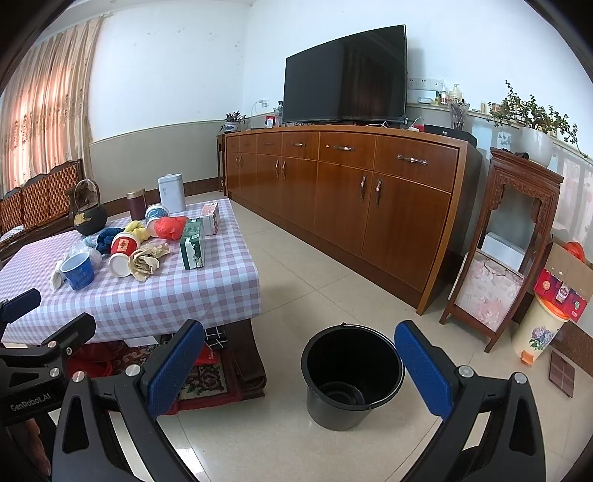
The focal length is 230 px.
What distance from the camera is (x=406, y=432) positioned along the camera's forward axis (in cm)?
46.2

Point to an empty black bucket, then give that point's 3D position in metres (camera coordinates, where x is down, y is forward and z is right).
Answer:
(350, 375), at (0.366, 0.621, 0.159)

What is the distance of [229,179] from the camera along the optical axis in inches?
92.11

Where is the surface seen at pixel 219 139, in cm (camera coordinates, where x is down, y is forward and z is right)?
(-143.7, 242.9, -98.7)

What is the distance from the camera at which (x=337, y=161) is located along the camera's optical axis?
3.601 ft

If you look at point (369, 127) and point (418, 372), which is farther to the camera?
point (369, 127)

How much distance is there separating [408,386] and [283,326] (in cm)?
52.8

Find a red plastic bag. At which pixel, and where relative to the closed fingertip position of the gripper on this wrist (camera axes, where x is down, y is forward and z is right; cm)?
[169,226], offset (-10.3, 32.6, -29.4)

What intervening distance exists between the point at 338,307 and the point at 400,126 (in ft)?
3.316

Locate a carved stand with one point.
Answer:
[496, 169]

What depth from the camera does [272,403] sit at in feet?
1.895

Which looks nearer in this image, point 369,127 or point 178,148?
point 369,127

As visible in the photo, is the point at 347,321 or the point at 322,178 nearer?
the point at 347,321

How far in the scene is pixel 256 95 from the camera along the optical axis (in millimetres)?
2205

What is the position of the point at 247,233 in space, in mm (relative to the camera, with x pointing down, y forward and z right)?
(-172, 1670, -387)

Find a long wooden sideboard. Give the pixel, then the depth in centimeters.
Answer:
(352, 193), 108.7 centimeters

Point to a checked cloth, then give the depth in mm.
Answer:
(167,297), 337 mm

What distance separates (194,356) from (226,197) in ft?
8.880

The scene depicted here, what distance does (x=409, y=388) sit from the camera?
23.68 inches

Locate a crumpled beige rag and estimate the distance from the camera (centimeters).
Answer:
(148, 258), 34.4 centimeters

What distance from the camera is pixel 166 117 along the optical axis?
204.5 cm

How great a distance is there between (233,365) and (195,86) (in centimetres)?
304.9

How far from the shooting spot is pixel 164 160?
7.471 feet
